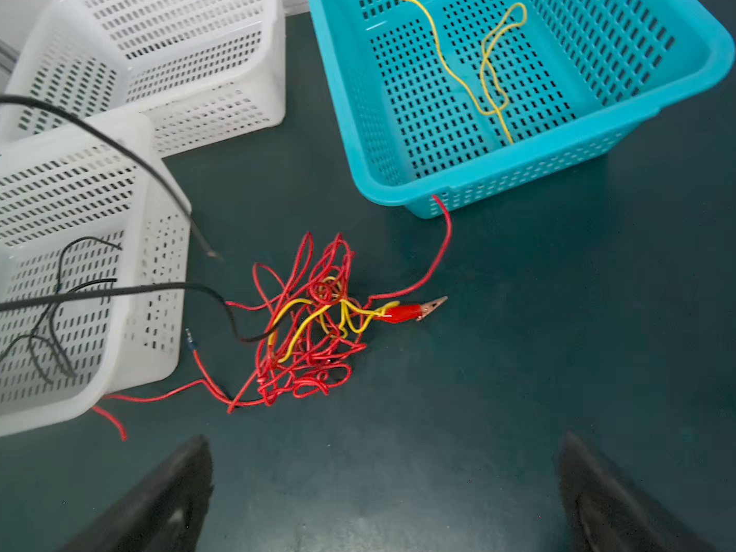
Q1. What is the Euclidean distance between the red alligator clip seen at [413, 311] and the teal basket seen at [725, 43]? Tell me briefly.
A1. Just about 10.6 inches.

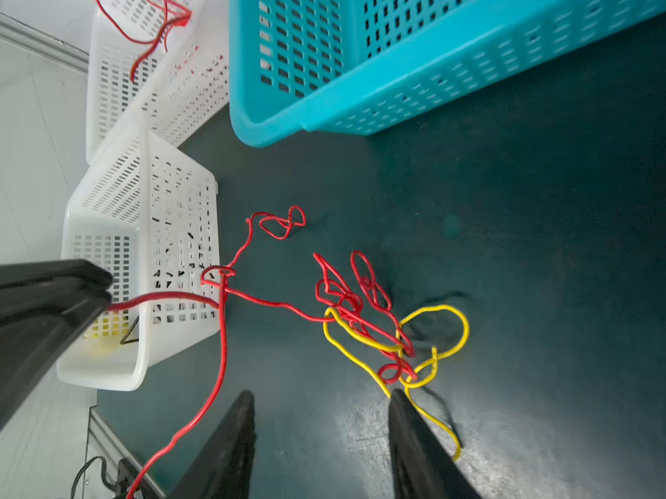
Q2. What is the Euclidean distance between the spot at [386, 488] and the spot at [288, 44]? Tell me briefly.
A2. Just about 12.3 inches.

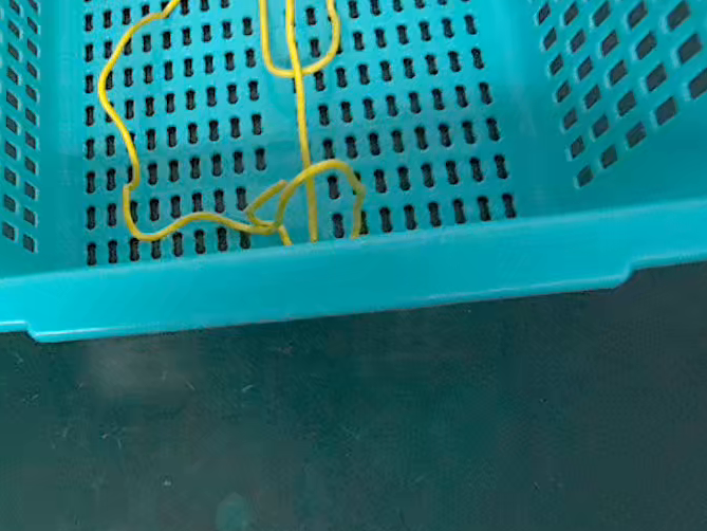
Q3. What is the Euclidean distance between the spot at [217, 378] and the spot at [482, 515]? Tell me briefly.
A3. Just about 3.9 inches.

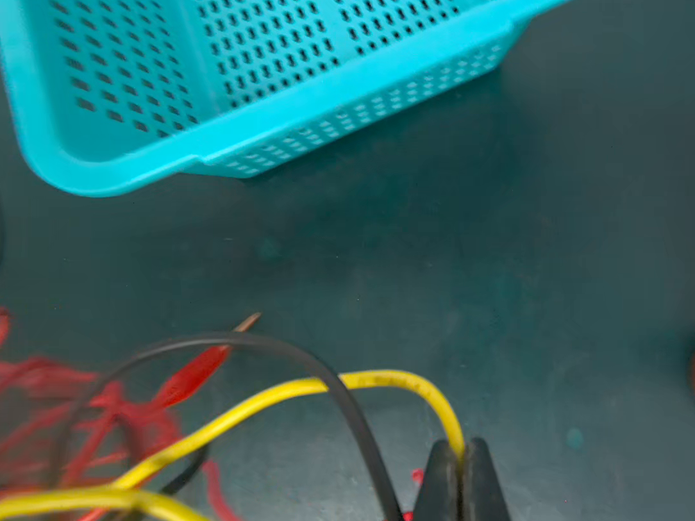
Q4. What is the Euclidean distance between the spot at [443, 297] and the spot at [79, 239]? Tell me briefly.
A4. Just about 9.0 inches.

